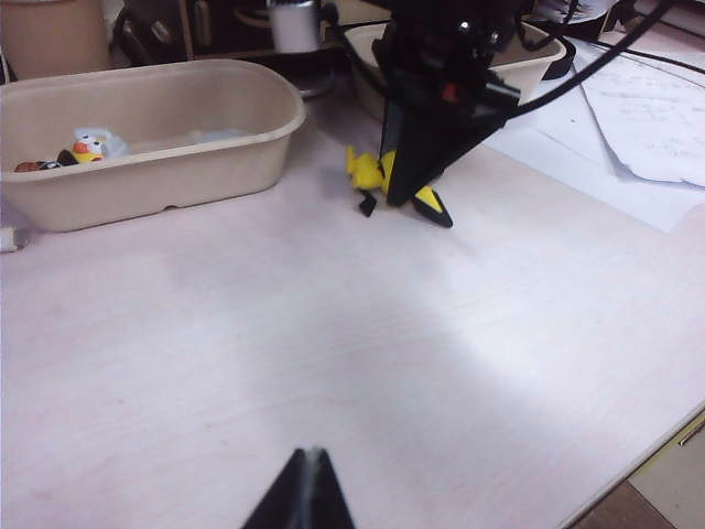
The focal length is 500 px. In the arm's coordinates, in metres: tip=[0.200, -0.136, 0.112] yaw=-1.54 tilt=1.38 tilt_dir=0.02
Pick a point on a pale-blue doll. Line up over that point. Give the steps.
Pale-blue doll: at (116, 146)
Spot straight below the gripper: below the image
Error right in the image: about -0.134 m
Error up in the image: about 0.221 m
Image right, in the arm's axes = (cos(yaw), sin(yaw)) = (cos(-1.54), sin(-1.54)) = (0.031, -1.000)
Image up, in the arm's axes = (-sin(yaw), cos(yaw)) = (1.000, 0.031)
Move = error right * image right + error up * image up = -0.134 * (0.031, -1.000) + 0.221 * (1.000, 0.031) = (0.217, 0.141) m
New position = tip + move = (0.200, -0.136) + (0.217, 0.141) = (0.417, 0.005) m
Length of the move = sqrt(0.217^2 + 0.141^2) = 0.259 m
Lined up to begin with (within 0.02 m)? 0.259 >= 0.02, so no
